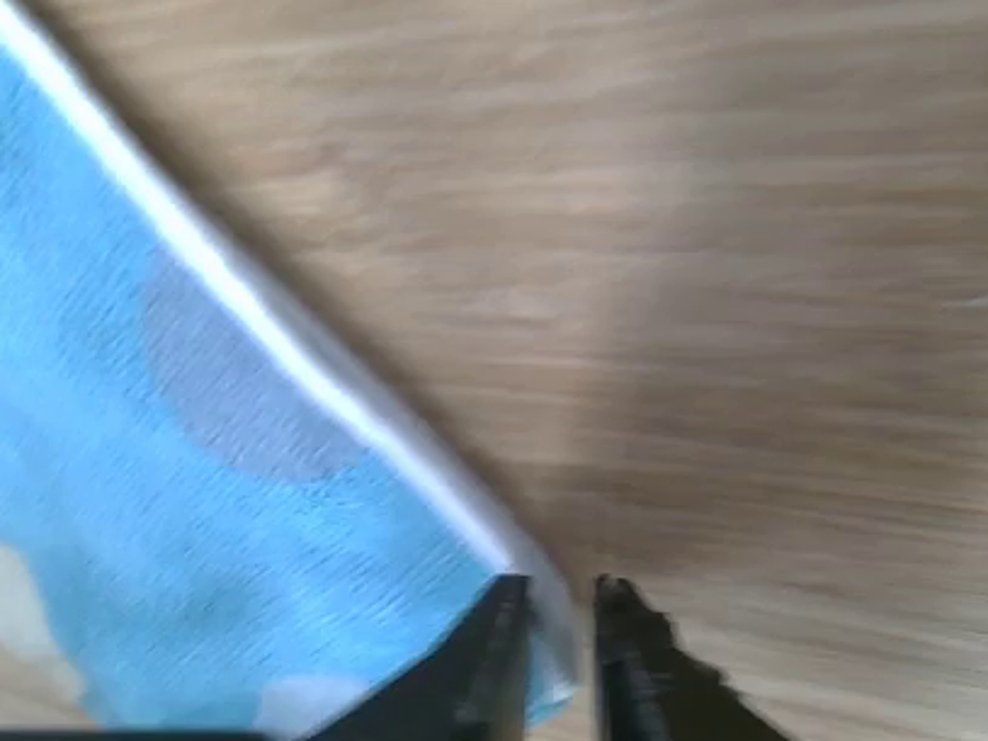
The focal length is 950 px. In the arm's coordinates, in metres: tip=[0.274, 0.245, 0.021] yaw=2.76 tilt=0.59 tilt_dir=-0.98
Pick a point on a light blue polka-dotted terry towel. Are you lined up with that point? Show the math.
Light blue polka-dotted terry towel: at (144, 462)
Spot straight below the gripper: (589, 565)
Offset right in the picture ~ -0.091 m
Offset up in the picture ~ 0.000 m
Picture right, in the arm's axes = (cos(yaw), sin(yaw)) = (cos(2.76), sin(2.76)) = (-0.928, 0.372)
Picture up, in the arm's axes = (-sin(yaw), cos(yaw)) = (-0.372, -0.928)
Move = offset right * picture right + offset up * picture up = -0.091 * (-0.928, 0.372) + 0.000 * (-0.372, -0.928) = (0.084, -0.034) m
New position = tip + move = (0.274, 0.245) + (0.084, -0.034) = (0.358, 0.211) m
Distance to move = sqrt(0.084**2 + (-0.034)**2) = 0.091 m
Lined up (within 0.02 m)? 0.091 >= 0.02, so no
